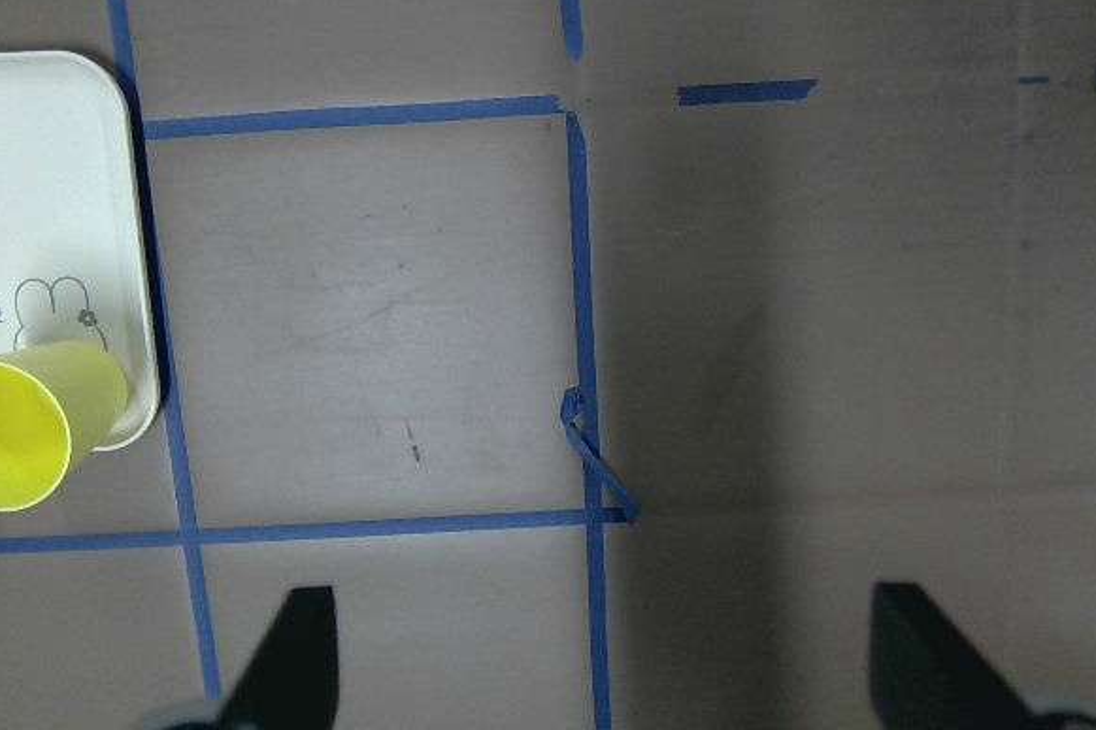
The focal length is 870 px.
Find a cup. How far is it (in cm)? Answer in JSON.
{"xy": [21, 414], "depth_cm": 47.8}
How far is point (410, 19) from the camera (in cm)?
46.5
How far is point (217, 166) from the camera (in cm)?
48.0
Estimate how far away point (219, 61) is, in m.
0.470
